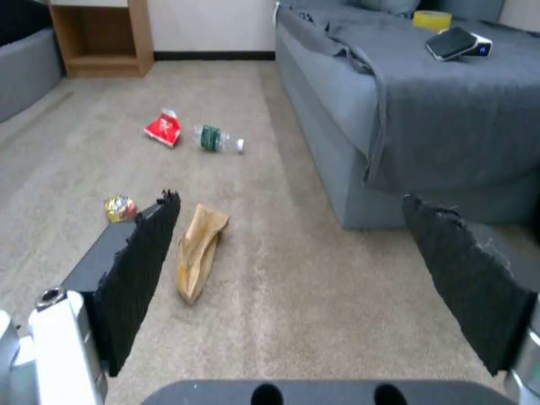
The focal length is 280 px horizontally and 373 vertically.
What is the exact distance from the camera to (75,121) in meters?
1.11

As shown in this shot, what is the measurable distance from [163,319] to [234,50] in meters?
1.64

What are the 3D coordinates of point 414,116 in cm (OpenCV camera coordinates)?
(26.8, -12.4, 51.3)

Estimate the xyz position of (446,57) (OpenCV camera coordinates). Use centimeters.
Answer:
(39.4, -24.9, 61.4)

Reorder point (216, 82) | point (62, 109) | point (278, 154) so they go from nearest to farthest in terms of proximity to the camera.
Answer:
1. point (278, 154)
2. point (62, 109)
3. point (216, 82)

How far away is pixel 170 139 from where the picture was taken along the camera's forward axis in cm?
97.3

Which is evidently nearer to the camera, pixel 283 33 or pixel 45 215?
pixel 45 215

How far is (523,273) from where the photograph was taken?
76 mm

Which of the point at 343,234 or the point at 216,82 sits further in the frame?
the point at 216,82

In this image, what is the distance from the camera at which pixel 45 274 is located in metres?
0.58

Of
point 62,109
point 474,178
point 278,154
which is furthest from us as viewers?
point 62,109

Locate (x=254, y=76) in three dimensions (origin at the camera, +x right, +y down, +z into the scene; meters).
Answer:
(-0.100, -0.573, 1.629)

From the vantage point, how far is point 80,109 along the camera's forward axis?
120.3 centimetres

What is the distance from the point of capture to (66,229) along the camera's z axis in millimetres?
674

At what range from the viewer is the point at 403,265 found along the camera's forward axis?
2.056 ft

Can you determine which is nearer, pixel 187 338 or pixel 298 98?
pixel 187 338

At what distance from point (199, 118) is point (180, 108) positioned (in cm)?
14.0

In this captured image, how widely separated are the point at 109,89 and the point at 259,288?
4.184 ft

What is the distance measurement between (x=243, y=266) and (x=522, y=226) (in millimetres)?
699

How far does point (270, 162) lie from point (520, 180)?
0.65m

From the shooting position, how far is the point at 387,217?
0.69m

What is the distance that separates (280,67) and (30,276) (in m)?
1.34

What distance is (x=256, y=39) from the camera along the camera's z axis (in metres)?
1.84
